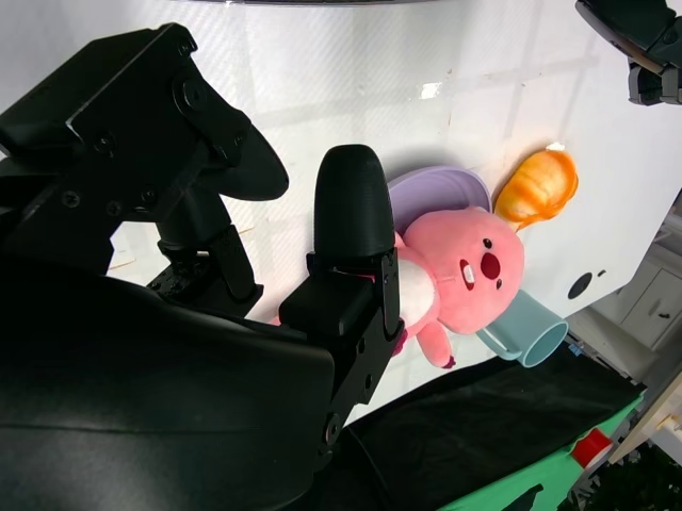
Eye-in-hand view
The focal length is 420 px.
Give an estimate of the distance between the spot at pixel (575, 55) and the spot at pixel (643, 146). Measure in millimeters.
244 millimeters

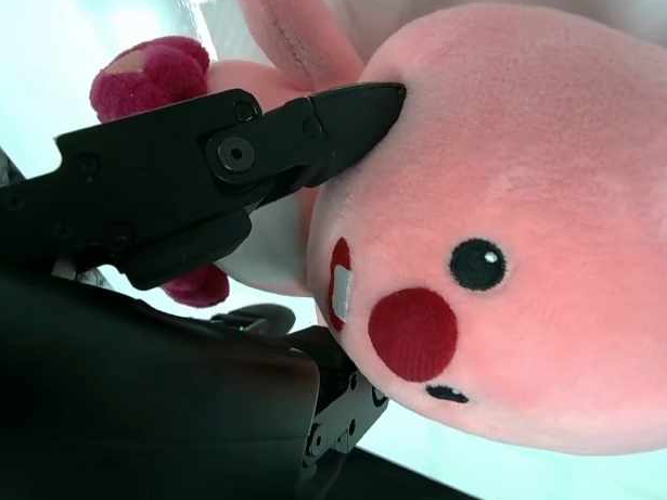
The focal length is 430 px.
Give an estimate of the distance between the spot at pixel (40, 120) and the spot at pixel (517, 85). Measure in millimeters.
295 millimeters

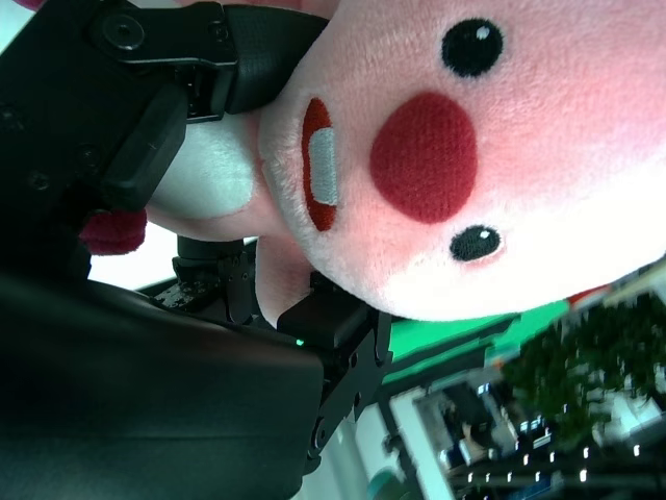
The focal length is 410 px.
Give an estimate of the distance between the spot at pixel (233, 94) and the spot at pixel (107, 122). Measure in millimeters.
23 millimeters

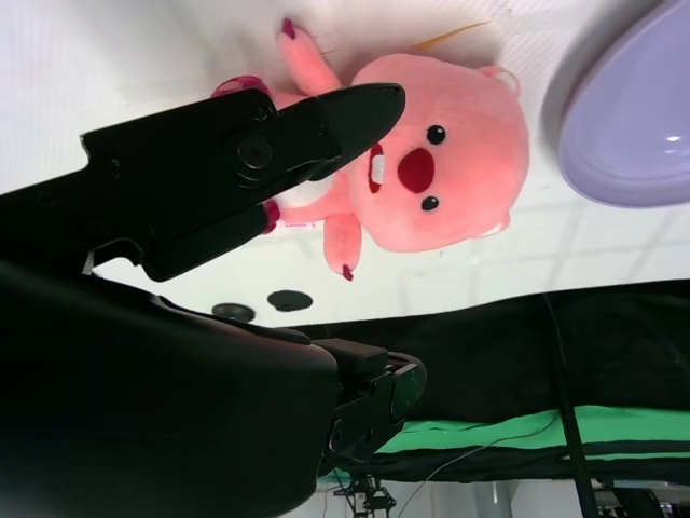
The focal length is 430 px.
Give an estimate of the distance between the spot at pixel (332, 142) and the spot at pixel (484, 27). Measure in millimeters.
202 millimeters

